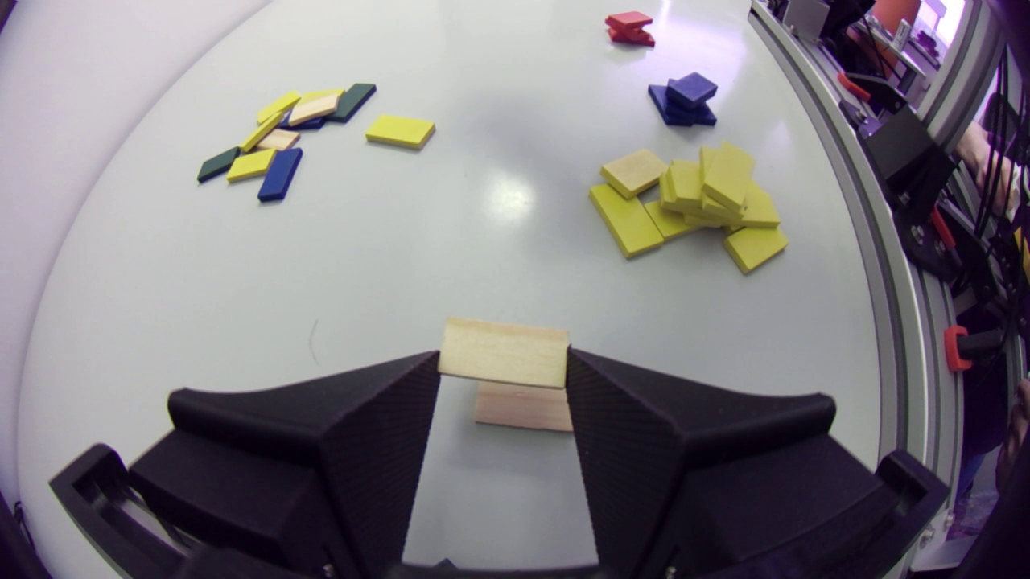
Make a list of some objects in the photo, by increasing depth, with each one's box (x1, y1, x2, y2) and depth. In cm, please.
- yellow block: [703, 142, 755, 211]; 14.3 cm
- yellow block: [723, 228, 789, 274]; 15.7 cm
- yellow block: [740, 181, 781, 228]; 16.2 cm
- yellow block: [589, 184, 664, 259]; 16.6 cm
- yellow block: [644, 201, 699, 240]; 16.6 cm
- yellow block: [600, 150, 666, 199]; 17.6 cm
- blue block: [668, 72, 718, 109]; 19.7 cm
- blue block: [258, 148, 303, 203]; 20.2 cm
- yellow block: [365, 115, 435, 150]; 21.0 cm
- yellow block: [227, 149, 277, 183]; 21.2 cm
- dark green block: [197, 146, 241, 183]; 22.0 cm
- blue block: [649, 84, 693, 126]; 22.2 cm
- dark green block: [326, 84, 377, 123]; 23.7 cm

